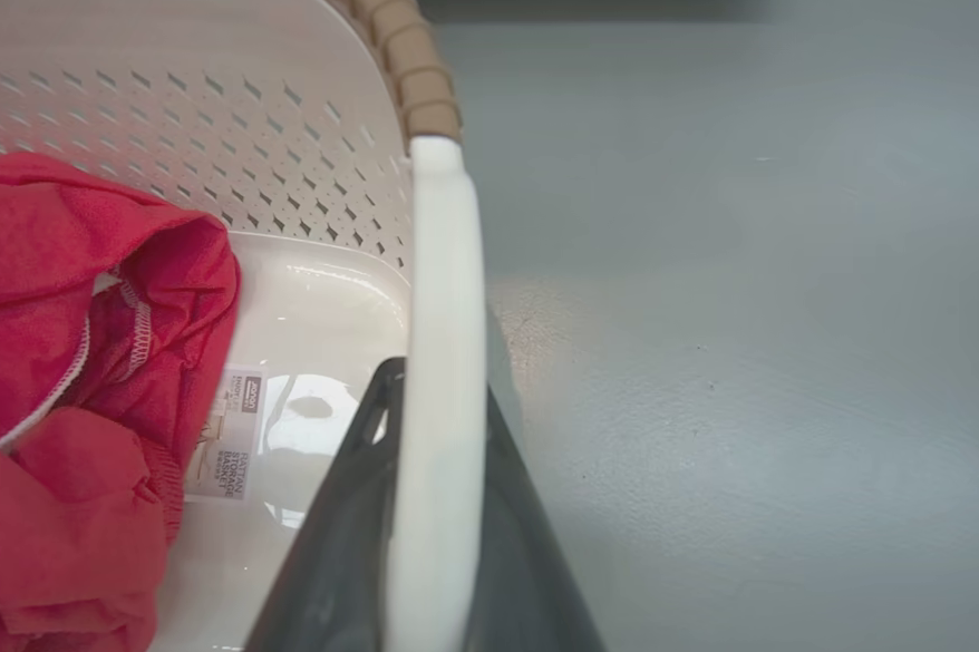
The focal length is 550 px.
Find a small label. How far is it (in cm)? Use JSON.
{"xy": [216, 475], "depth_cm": 22.1}
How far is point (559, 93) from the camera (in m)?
0.27
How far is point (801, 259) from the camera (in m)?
0.23
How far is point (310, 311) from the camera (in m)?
0.23
